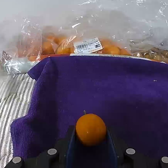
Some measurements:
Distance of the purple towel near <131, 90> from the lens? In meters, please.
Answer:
Around 0.188 m.
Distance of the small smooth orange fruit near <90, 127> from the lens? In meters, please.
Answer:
Around 0.105 m.
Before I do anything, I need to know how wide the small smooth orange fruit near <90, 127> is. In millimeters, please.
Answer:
Around 29 mm.
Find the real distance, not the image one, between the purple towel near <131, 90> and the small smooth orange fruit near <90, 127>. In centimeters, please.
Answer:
Around 11.3 cm.
